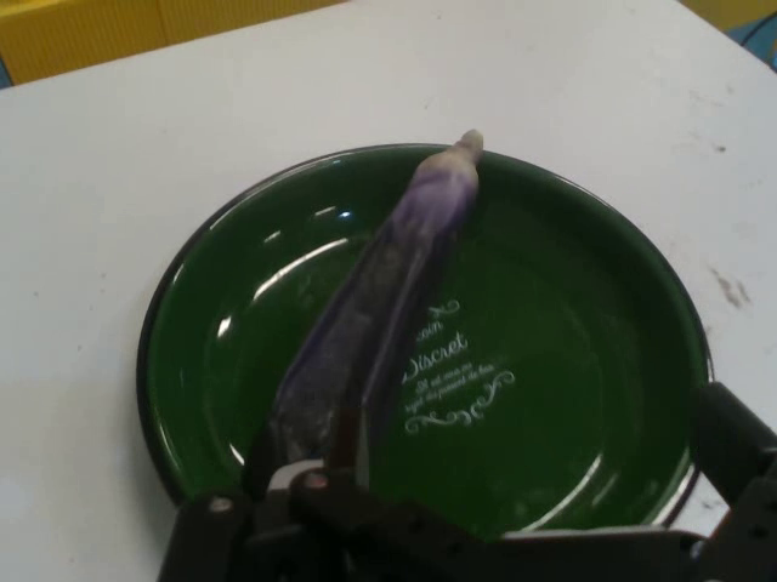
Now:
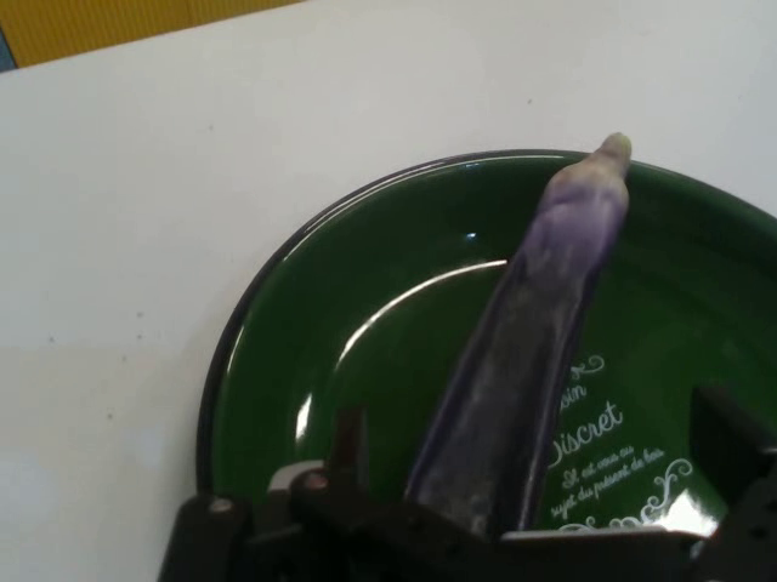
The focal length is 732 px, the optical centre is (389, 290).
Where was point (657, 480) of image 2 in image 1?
[486, 386]
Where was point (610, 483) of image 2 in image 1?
[450, 388]
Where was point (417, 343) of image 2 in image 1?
[316, 293]
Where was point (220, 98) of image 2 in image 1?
[174, 108]
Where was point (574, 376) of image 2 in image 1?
[435, 315]
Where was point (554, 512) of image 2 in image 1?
[407, 408]
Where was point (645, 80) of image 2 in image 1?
[525, 88]
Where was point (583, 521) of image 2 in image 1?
[427, 414]
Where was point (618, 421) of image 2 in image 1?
[464, 346]
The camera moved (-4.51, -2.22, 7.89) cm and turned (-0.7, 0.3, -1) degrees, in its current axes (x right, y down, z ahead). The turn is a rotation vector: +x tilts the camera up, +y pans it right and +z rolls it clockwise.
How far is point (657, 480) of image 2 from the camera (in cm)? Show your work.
Match in image 1: (486, 386)
Lens distortion: small
Corrected for the turn = (486, 386) rotated by (0.7, -0.3, 1) degrees = (480, 378)
Shift in x = 480 - 657 = -177 px
Pixels from centre = 480 - 389 = 91 px
Depth = (focal length * move right - pixels from centre * move ahead) / shift = (732 * (-4.51) - 91 * 7.89) / (-177) = (-3301.32 - 717.99) / (-177) = -4019.31 / (-177) = 22.7 cm
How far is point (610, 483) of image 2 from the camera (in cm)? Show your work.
Match in image 1: (450, 388)
Lens distortion: small
Corrected for the turn = (450, 388) rotated by (0.7, -0.3, 1) degrees = (444, 380)
Shift in x = 444 - 610 = -166 px
Pixels from centre = 444 - 389 = 55 px
Depth = (focal length * move right - pixels from centre * move ahead) / shift = (732 * (-4.51) - 55 * 7.89) / (-166) = (-3301.32 - 433.95) / (-166) = -3735.27 / (-166) = 22.5 cm
